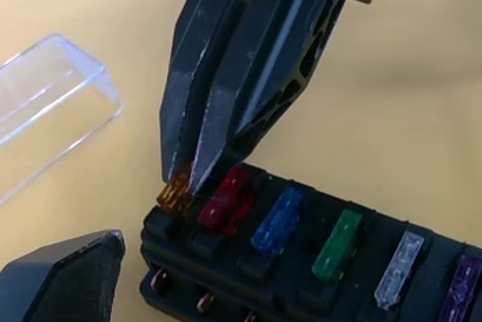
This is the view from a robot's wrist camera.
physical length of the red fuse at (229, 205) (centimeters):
2
